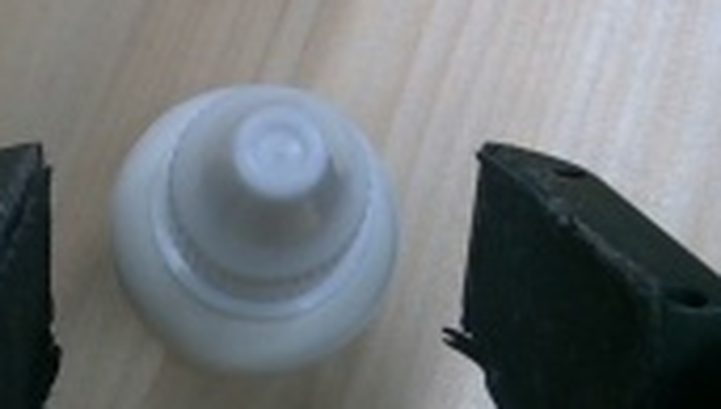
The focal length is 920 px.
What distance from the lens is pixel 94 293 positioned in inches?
5.52

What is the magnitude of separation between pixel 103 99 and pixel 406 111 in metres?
0.05

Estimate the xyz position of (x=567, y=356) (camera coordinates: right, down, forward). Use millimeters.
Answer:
(18, 14, 89)

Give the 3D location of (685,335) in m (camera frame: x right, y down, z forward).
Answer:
(0.024, 0.010, 0.075)

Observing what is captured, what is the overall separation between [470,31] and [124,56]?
58 millimetres

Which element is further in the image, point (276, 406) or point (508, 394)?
point (276, 406)

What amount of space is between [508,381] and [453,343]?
0.05 meters

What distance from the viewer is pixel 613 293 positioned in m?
0.08

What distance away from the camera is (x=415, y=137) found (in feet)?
0.50

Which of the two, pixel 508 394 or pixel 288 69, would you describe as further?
pixel 288 69

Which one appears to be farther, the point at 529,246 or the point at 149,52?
the point at 149,52

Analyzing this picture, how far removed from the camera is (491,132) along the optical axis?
156mm

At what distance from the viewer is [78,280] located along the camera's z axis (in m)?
0.14

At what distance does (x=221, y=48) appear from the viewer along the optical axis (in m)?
0.15

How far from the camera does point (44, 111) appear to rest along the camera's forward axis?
143mm

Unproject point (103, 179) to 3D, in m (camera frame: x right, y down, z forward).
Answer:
(-0.042, -0.004, 0.143)

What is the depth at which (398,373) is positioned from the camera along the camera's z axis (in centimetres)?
14.7

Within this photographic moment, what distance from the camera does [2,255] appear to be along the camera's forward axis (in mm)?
78

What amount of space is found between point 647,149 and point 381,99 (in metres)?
0.04

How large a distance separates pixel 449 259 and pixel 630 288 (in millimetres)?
73

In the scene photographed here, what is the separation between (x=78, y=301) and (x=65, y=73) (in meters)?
0.04
